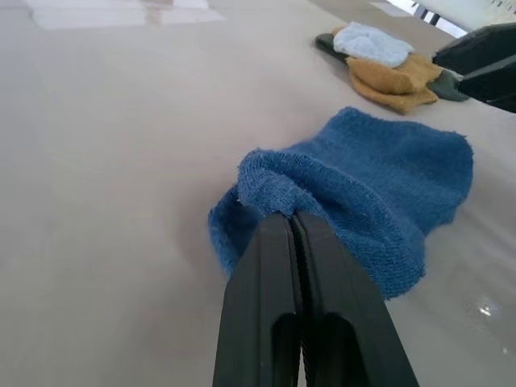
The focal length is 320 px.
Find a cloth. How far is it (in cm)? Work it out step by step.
Location: (359, 40)
Endpoints: (336, 34), (407, 54)
Span in pixels = sqrt((407 - 336)^2 + (54 - 34)^2) = 74 px
Actual span ≈ 7.8 cm
Depth = focal length * actual span / span in pixels = 320 * 7.8 / 74 = 33.7 cm
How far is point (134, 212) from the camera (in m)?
0.13
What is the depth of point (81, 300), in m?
0.10
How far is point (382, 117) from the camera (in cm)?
26.6
